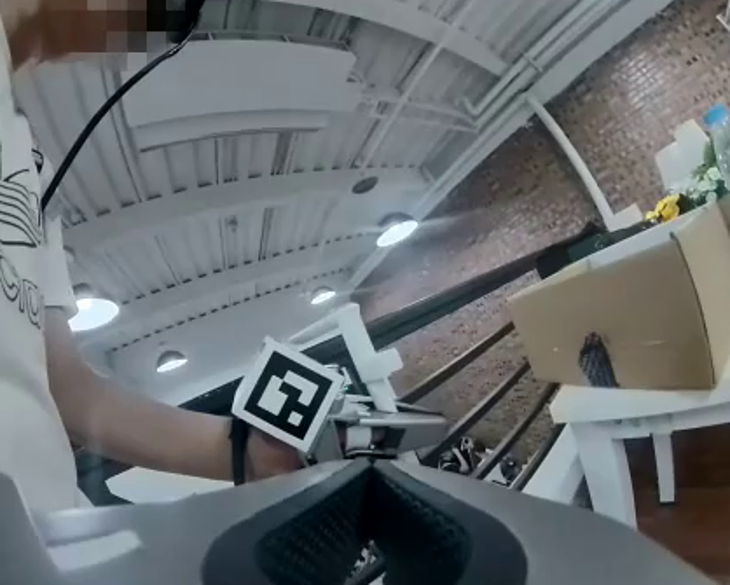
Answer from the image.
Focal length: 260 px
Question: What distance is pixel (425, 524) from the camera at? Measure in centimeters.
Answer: It's about 6.2 cm away.

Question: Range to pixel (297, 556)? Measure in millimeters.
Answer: About 52 mm from the camera.

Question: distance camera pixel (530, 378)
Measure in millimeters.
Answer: Somewhere near 2858 mm.

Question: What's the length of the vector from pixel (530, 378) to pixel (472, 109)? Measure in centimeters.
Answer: Close to 326.3 cm.

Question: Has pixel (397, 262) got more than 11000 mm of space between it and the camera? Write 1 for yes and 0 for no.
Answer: 0

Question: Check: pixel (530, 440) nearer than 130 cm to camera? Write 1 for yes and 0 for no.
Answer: 0

